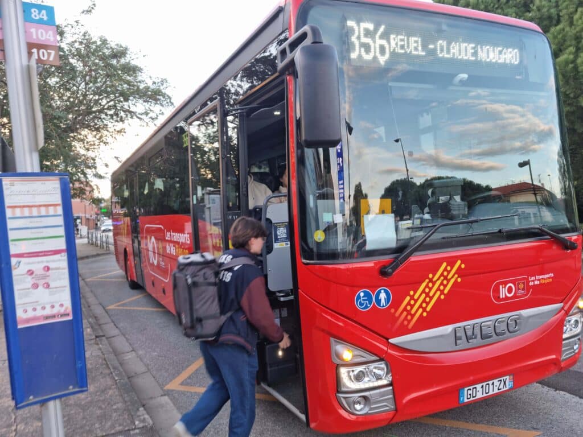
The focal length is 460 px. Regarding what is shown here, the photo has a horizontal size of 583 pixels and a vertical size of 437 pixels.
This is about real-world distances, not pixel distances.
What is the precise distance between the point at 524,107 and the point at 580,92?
386 inches

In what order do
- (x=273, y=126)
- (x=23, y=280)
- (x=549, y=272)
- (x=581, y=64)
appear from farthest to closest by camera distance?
(x=581, y=64) → (x=273, y=126) → (x=549, y=272) → (x=23, y=280)

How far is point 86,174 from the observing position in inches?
683

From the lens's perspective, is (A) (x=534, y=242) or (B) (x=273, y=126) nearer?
(A) (x=534, y=242)

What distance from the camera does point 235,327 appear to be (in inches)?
114

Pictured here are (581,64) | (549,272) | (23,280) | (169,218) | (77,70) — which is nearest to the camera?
(23,280)

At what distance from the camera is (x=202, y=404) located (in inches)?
124

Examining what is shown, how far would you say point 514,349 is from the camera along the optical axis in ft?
10.4

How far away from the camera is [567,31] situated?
11.8m

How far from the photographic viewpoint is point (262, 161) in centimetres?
491

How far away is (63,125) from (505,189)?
51.5 feet

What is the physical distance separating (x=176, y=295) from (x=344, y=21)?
6.79 ft

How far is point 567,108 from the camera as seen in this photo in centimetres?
1154

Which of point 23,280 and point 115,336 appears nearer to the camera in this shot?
point 23,280

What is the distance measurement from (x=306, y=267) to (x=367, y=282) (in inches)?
15.8

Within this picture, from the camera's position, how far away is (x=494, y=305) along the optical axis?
3.14 m

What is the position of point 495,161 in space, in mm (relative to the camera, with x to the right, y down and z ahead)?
(1453, -408, 3260)

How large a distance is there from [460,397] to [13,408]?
3.98 meters

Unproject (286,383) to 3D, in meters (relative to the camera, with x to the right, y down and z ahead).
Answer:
(-0.04, 1.34, 3.70)

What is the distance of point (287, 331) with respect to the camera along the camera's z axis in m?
4.04

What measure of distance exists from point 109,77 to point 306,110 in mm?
16396

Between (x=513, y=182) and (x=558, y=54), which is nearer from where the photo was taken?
(x=513, y=182)

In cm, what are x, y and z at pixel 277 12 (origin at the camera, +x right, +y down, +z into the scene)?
(-10, -148, 328)
